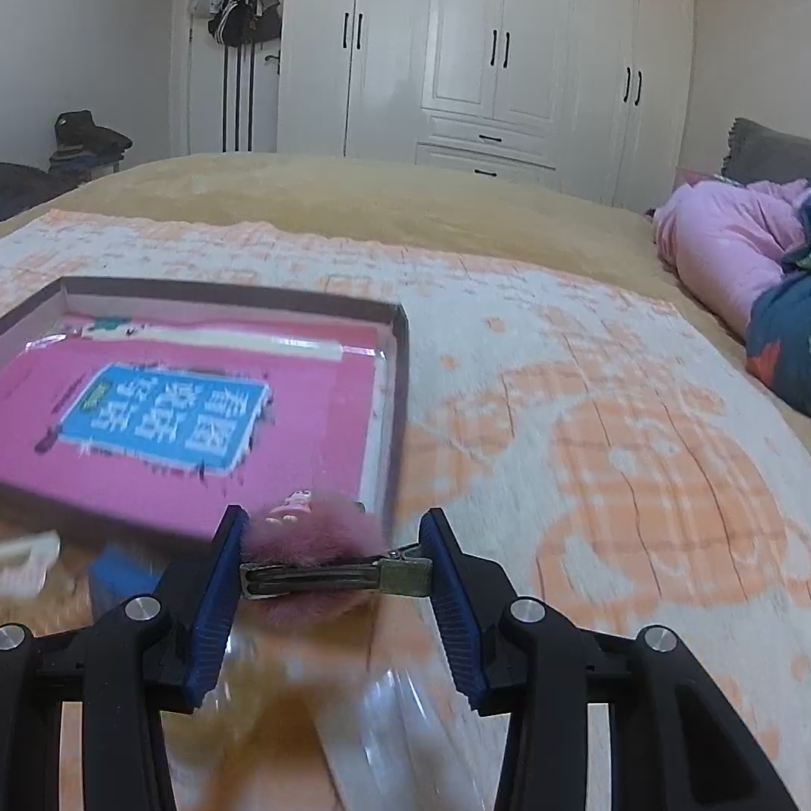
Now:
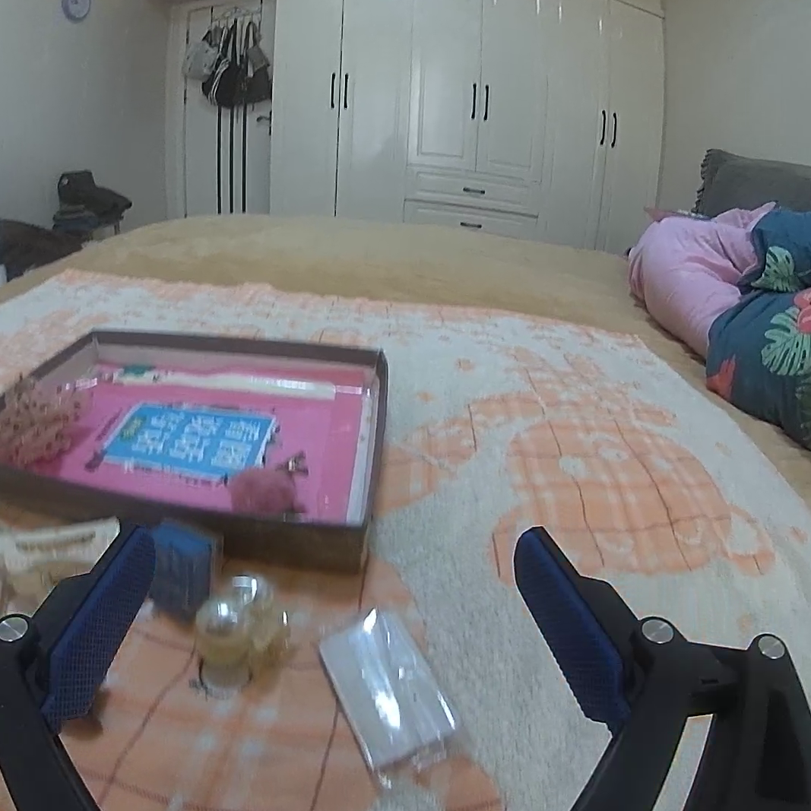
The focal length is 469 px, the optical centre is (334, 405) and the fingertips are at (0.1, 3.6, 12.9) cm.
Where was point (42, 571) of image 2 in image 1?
out of view
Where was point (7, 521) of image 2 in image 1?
out of view
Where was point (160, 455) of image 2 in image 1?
[124, 434]
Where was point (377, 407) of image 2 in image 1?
[394, 376]
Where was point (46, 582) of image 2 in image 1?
out of view
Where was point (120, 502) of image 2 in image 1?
[58, 509]
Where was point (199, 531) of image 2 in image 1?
[151, 563]
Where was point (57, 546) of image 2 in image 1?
out of view
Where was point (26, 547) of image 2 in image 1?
out of view
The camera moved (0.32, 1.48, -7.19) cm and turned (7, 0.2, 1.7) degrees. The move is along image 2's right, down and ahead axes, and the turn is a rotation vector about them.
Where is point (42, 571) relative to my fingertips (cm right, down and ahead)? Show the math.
Match in image 1: out of view, so can't triangulate
Depth by eye ~ 19.0 cm
Right of the camera ~ -14.7 cm
Down from the camera ~ 8.3 cm
From the fingertips = (right, down, depth) - fingertips = (-14.7, 8.3, 19.0) - (0.1, 3.6, 12.9) = (-14.8, 4.7, 6.1) cm
Would closing now pinch that exact spot? no
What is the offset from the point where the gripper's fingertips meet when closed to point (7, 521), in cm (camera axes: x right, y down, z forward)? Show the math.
Match in image 1: out of view, so can't triangulate
Depth by eye ~ 24.6 cm
Right of the camera ~ -21.6 cm
Down from the camera ~ 7.6 cm
From the fingertips = (right, down, depth) - fingertips = (-21.6, 7.6, 24.6) - (0.1, 3.6, 12.9) = (-21.7, 4.0, 11.7) cm
Would closing now pinch that exact spot? no
